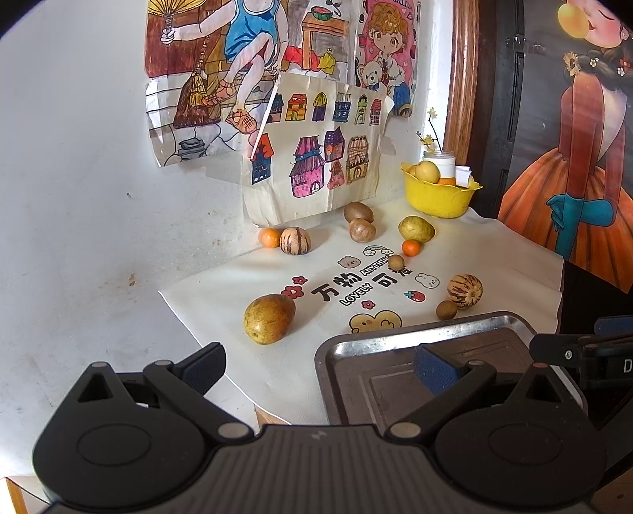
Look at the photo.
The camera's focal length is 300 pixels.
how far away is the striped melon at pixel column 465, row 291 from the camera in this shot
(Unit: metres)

0.377 m

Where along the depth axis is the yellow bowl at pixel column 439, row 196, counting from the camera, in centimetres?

62.7 cm

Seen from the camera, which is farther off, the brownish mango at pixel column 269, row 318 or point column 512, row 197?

point column 512, row 197

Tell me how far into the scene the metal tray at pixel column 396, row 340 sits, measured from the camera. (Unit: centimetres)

32.2 cm

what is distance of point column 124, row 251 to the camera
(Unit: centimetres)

33.7 cm

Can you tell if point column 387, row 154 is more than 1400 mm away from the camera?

no

